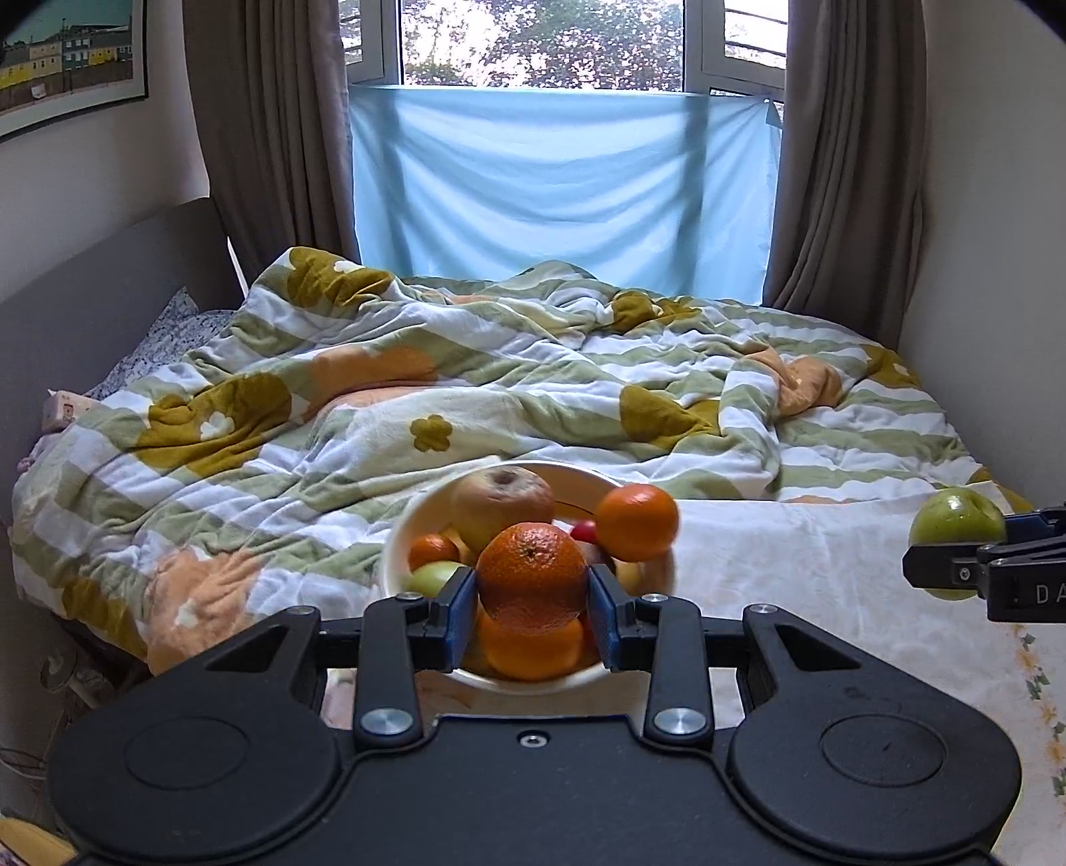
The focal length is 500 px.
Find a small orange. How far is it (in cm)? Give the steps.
Pixel: (638, 518)
Edges: (595, 522), (679, 522)
Span in pixels = 679 - 595 = 84 px
Actual span ≈ 5.3 cm
Depth = focal length · actual span / span in pixels = 500 · 5.3 / 84 = 31.5 cm
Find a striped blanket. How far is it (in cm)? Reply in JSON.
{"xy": [242, 485], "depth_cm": 70.1}
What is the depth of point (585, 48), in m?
1.03
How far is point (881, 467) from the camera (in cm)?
69.4
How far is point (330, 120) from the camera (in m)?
1.01
